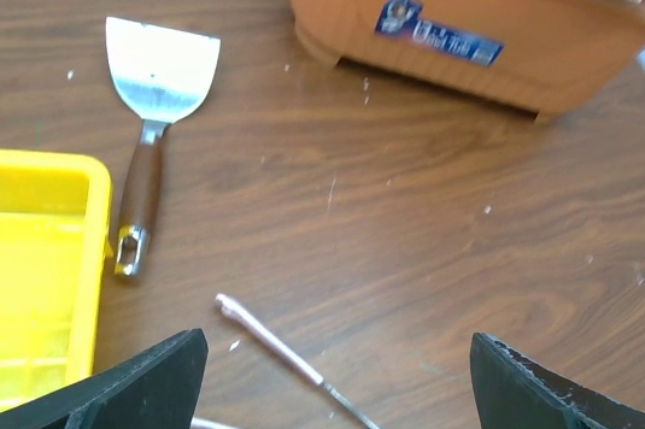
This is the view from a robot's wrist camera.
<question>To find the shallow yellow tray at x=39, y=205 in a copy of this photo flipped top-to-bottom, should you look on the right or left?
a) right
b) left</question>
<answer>b</answer>
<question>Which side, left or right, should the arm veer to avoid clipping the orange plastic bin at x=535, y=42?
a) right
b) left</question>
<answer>b</answer>
